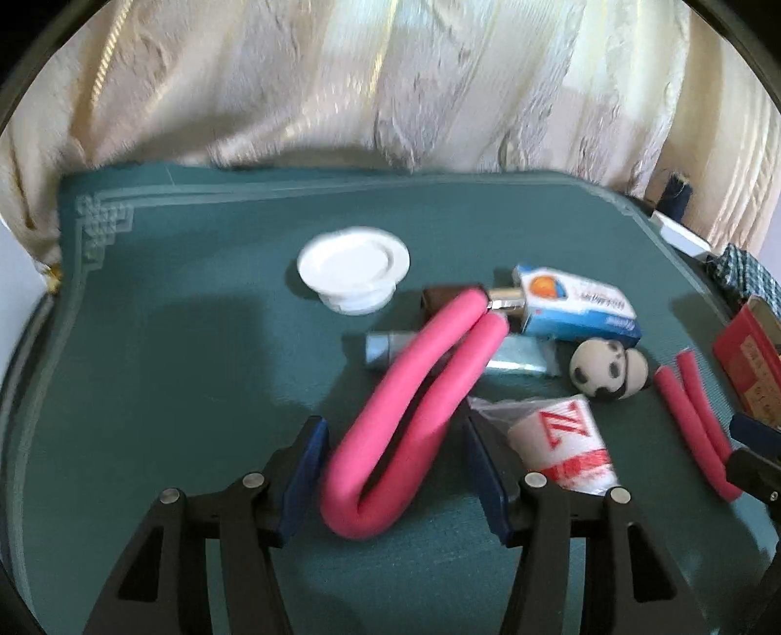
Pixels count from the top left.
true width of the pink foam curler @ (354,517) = 0.03 metres.
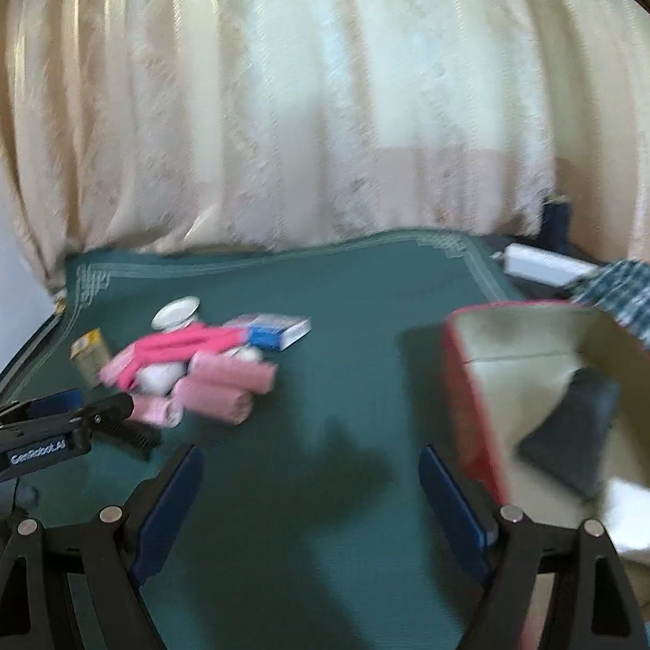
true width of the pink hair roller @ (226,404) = 0.03 metres.
